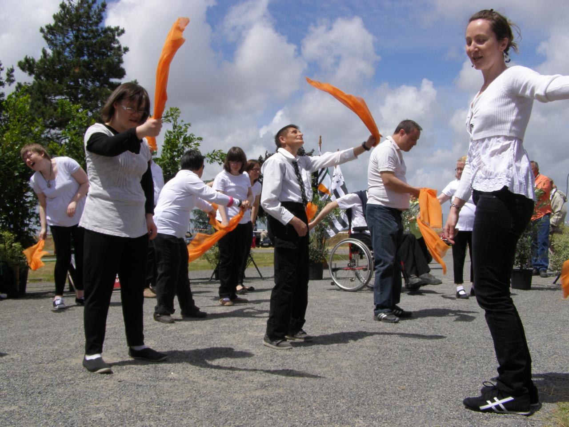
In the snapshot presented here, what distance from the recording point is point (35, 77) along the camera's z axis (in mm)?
38656

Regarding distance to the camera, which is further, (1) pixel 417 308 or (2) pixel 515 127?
(1) pixel 417 308

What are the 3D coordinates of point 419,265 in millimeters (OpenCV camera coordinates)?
(2226, 862, 8875)

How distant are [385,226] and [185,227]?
7.64 ft

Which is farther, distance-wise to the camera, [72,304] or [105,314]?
[72,304]

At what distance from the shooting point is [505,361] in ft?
9.95

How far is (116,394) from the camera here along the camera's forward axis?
3.36 meters

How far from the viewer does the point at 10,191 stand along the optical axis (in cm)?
912

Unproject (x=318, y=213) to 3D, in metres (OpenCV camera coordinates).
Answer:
(0.73, 0.00, 11.77)

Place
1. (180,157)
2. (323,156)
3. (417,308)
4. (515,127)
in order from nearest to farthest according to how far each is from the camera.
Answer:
(515,127) < (323,156) < (417,308) < (180,157)

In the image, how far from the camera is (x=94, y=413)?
9.86 feet

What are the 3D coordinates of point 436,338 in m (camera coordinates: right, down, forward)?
(1.41, 1.16, 5.00)

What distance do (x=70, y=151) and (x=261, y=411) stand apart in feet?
38.2

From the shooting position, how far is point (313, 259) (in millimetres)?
11242

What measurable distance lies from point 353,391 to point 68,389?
1830mm

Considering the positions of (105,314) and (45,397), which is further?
(105,314)

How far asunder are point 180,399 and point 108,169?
1755mm

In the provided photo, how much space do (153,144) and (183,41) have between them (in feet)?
3.04

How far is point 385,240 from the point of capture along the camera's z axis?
5.98m

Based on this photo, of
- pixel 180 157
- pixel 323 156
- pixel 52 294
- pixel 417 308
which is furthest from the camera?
pixel 180 157

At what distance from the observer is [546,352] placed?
4.46 meters

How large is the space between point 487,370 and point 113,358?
9.43 ft

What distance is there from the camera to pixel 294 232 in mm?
4797
